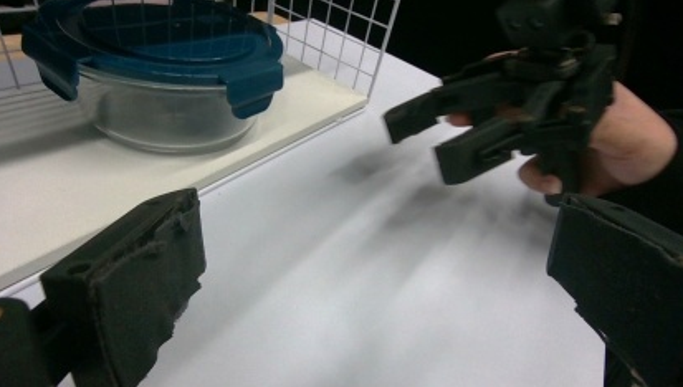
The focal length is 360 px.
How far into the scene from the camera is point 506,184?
1.170ft

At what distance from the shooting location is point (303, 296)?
0.681 ft

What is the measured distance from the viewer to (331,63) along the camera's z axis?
0.463 m

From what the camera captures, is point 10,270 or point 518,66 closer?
point 10,270

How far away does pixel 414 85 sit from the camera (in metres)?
0.491

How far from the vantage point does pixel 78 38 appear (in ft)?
0.705

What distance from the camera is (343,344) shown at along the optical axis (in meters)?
0.192

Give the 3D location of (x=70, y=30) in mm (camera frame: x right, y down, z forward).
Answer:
(-166, -100, 218)

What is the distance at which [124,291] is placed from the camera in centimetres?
6.1

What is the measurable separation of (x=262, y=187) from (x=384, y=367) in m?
0.149

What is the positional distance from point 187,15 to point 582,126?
281mm

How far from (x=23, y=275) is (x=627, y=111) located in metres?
0.356

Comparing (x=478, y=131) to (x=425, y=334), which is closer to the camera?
(x=478, y=131)

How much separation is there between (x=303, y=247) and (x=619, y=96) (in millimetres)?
228

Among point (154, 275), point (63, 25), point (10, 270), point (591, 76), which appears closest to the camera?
point (154, 275)

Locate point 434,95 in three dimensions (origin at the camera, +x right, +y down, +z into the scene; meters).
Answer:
(0.066, -0.070, 0.256)

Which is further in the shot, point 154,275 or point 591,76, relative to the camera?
point 591,76

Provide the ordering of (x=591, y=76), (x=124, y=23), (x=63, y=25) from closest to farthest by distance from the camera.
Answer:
(x=591, y=76), (x=63, y=25), (x=124, y=23)

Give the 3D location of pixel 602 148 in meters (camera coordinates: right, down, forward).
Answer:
(0.177, -0.031, 0.240)

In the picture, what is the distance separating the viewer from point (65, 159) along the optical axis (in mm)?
223

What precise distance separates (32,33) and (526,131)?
283mm

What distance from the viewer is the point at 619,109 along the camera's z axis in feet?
0.754

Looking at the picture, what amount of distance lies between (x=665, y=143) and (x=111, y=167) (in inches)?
14.41
